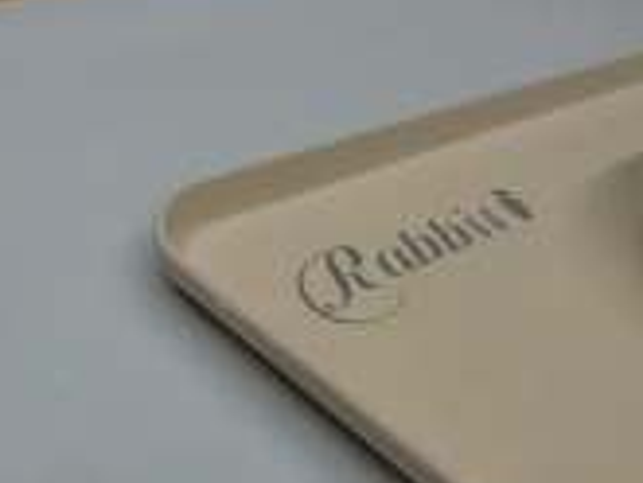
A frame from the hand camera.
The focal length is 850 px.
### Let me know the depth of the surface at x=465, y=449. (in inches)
~7.3 inches.

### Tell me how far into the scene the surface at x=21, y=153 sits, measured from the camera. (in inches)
~11.0 inches.

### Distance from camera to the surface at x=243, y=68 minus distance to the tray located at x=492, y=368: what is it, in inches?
~6.5 inches.

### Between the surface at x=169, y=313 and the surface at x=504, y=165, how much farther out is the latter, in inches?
~3.9 inches.

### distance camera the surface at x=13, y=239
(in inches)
~9.2 inches.

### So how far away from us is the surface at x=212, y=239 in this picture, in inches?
~9.6 inches.

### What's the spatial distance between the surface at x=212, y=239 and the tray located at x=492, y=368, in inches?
~3.4 inches.

